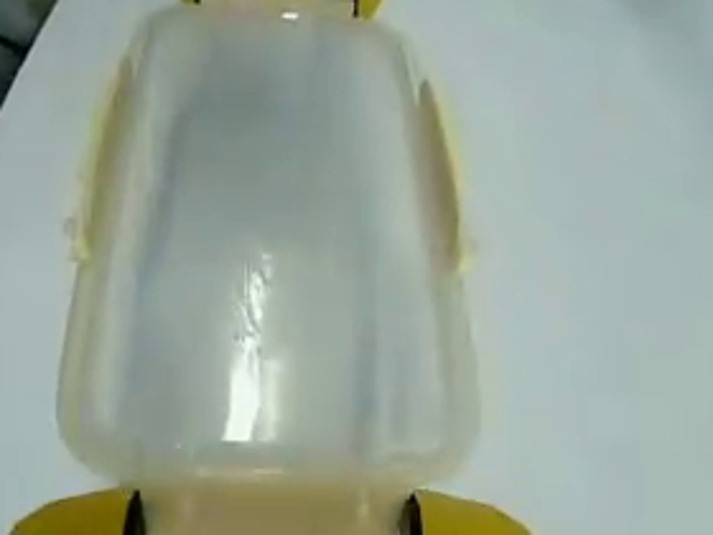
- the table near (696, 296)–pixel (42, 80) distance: 0.457m.
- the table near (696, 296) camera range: 0.316m.
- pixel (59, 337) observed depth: 0.226m.
